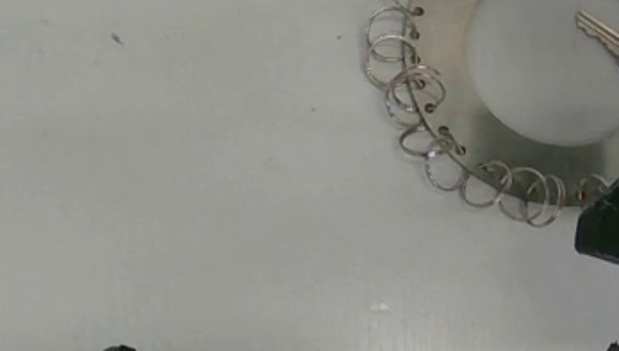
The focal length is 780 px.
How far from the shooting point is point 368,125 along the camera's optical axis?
0.336 m

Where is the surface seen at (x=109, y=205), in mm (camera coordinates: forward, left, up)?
(325, 81, -13)

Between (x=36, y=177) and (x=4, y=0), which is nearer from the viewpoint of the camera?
(x=36, y=177)

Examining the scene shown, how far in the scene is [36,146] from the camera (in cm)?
33.2

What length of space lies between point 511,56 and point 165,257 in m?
0.174

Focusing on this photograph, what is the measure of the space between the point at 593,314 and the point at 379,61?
142 millimetres

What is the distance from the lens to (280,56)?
0.345m

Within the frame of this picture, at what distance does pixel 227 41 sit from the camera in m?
0.347

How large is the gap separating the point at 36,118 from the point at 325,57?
123 millimetres

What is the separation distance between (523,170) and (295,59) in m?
0.109

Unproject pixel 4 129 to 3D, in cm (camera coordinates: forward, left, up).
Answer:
(33.5, 12.4, 1.8)

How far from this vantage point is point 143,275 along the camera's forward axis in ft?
1.036

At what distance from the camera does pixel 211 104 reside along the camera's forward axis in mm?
338

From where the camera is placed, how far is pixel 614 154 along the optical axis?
0.332 meters

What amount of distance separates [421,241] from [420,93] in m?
0.066

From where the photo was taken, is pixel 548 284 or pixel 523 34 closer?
pixel 548 284

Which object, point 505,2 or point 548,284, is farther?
point 505,2

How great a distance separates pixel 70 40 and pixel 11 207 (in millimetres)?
76

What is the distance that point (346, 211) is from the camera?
32.4 centimetres

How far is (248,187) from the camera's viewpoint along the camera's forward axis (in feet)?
1.072

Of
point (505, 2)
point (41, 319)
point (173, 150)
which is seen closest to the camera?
point (41, 319)

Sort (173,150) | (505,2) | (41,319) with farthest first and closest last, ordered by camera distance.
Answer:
(505,2) → (173,150) → (41,319)

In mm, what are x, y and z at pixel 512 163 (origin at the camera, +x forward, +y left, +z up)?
(330, -88, 5)
